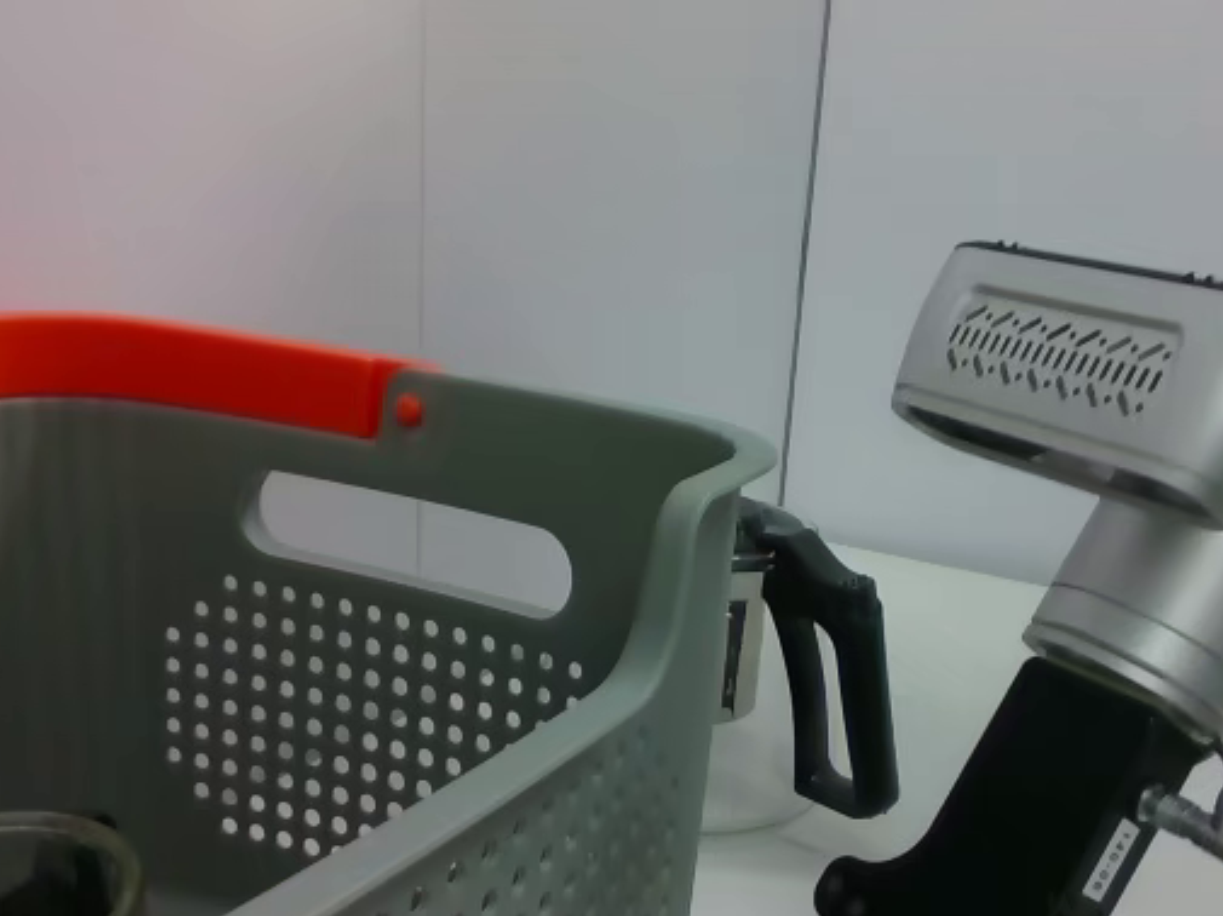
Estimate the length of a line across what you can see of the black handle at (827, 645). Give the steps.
Physical size ≈ 11.0 cm
Edge pixels: (803, 527), (862, 817)
Size in pixels = sqrt((862 - 803)^2 + (817 - 527)^2) = 296 px
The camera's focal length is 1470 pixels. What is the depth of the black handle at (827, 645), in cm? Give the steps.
Distance from the camera = focal length * physical size / size in pixels = 1470 * 11.0 / 296 = 54.6 cm
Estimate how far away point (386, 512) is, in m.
0.631
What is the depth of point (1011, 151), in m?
0.865
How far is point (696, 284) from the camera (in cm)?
83.7
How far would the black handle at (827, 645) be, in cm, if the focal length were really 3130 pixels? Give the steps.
Distance from the camera = focal length * physical size / size in pixels = 3130 * 11.0 / 296 = 116.3 cm
